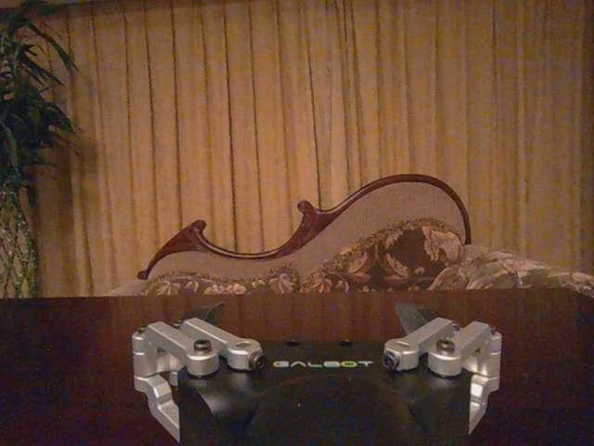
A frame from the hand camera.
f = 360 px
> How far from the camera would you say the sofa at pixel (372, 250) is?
1556 millimetres.
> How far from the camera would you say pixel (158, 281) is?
1653 millimetres.
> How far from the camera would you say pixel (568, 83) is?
2185 millimetres.
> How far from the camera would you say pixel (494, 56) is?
2215 millimetres.
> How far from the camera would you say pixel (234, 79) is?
2329 millimetres.
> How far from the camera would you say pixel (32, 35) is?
2172 millimetres.
